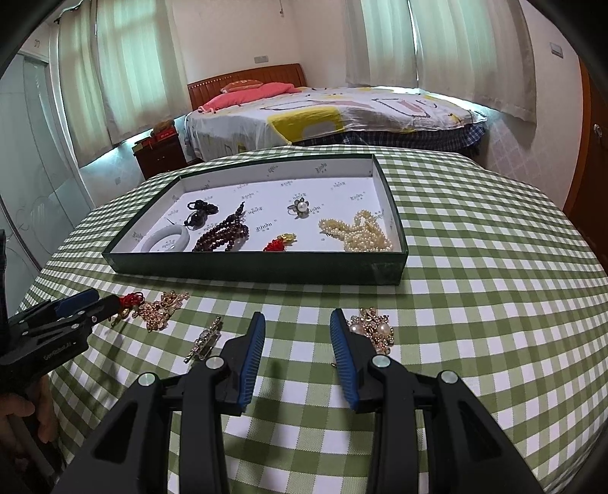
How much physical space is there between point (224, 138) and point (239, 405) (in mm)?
989

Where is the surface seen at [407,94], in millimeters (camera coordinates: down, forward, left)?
(-1101, 1111, -737)

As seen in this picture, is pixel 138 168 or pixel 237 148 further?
pixel 138 168

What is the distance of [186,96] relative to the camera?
1.711 meters

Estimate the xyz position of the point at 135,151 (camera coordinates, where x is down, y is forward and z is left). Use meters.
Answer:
(-1.005, 1.572, 1.470)

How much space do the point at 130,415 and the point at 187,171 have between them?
54.8cm

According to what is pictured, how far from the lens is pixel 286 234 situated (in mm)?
228

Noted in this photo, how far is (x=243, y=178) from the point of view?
35.0cm

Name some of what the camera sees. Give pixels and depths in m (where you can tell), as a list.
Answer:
- green tray (258, 268): 0.181 m
- pearl ring (300, 207)
- crystal brooch (207, 338): 0.155 m
- small red charm (279, 243): 0.215 m
- round table (493, 266): 0.164 m
- pearl string (357, 236)

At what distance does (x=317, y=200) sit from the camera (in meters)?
0.281

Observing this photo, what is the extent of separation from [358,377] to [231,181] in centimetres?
35.6

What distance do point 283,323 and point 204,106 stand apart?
2.384 metres

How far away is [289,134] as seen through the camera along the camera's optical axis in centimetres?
53.7

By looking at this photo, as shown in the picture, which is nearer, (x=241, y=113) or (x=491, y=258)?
(x=491, y=258)

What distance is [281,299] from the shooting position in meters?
0.180

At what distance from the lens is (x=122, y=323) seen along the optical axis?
0.586 ft

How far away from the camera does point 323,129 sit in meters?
0.565

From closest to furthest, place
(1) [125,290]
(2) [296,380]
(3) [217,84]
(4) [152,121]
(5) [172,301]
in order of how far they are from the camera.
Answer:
(2) [296,380], (5) [172,301], (1) [125,290], (4) [152,121], (3) [217,84]
